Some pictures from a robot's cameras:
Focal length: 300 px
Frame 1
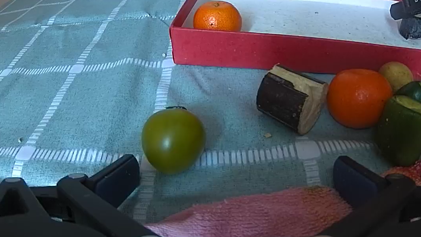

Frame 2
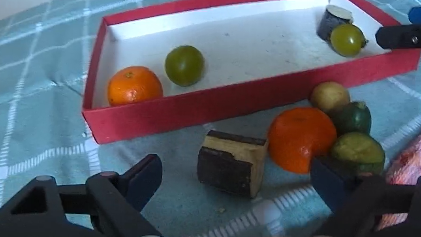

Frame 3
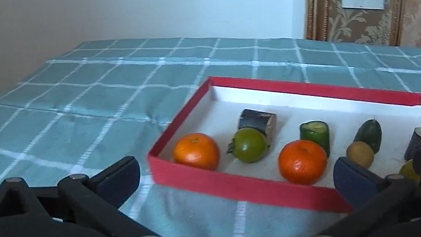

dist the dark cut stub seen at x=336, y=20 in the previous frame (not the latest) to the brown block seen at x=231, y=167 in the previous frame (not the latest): 21.6 cm.
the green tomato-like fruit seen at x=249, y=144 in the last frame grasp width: 3.5 cm.
